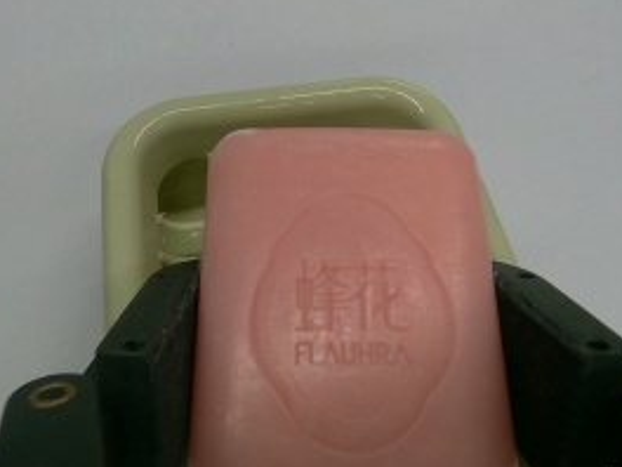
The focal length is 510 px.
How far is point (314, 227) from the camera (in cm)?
8.4
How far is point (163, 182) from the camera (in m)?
0.13
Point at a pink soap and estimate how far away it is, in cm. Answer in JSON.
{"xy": [352, 456], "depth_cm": 7.3}
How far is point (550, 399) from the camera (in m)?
0.07
